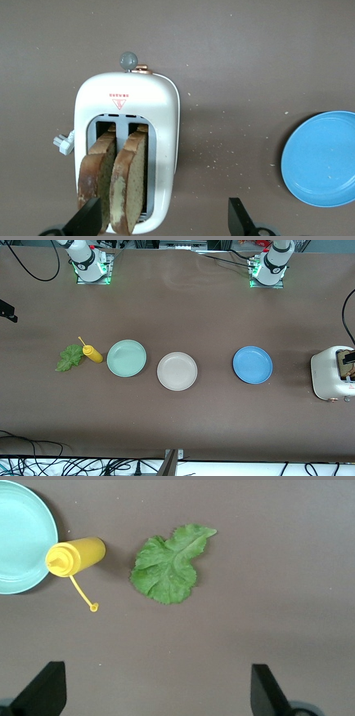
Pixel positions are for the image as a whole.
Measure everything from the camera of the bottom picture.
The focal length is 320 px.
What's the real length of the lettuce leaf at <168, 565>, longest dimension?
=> That's around 141 millimeters.
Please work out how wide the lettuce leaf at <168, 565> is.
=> Best guess: 99 millimeters.
